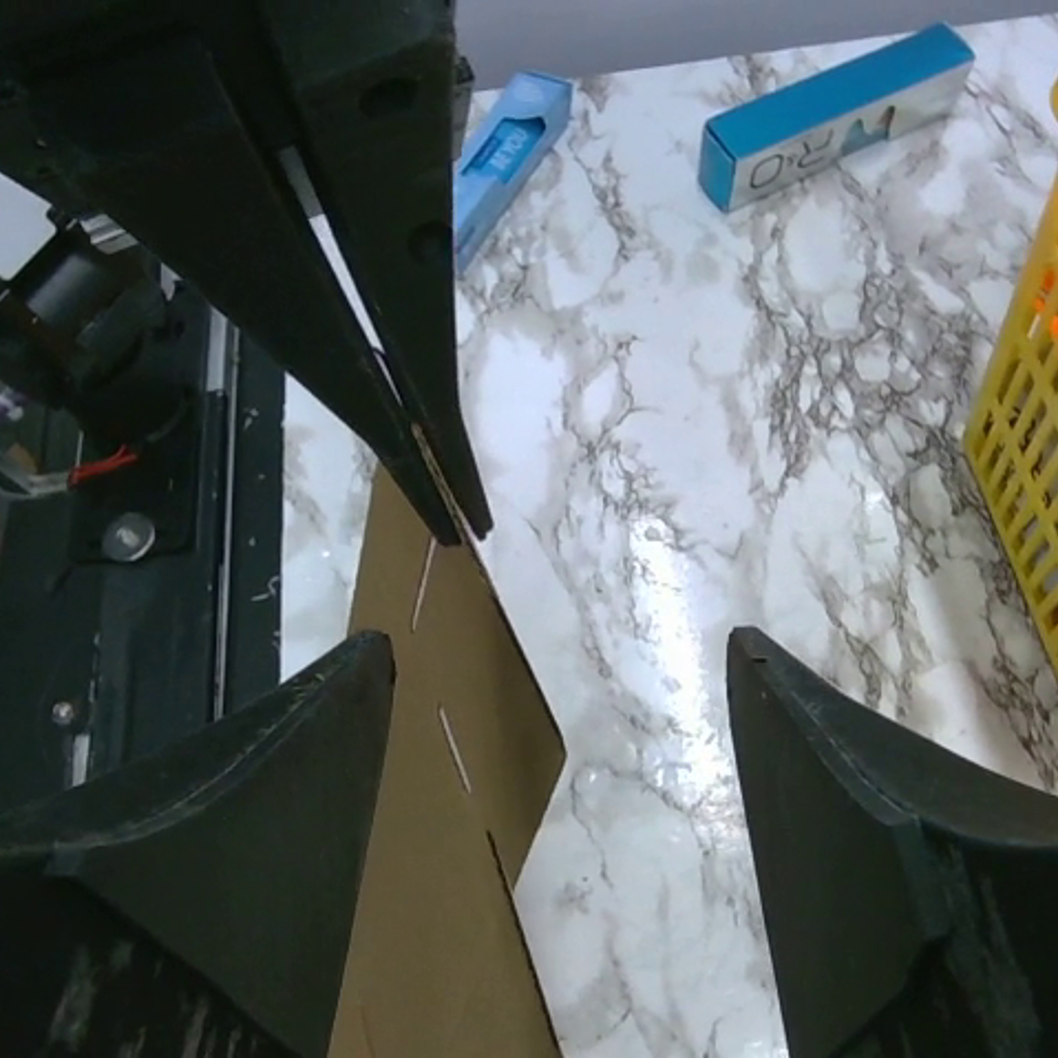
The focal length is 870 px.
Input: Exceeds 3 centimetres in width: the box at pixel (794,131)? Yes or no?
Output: Yes.
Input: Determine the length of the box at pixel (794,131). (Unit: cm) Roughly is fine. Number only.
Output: 19
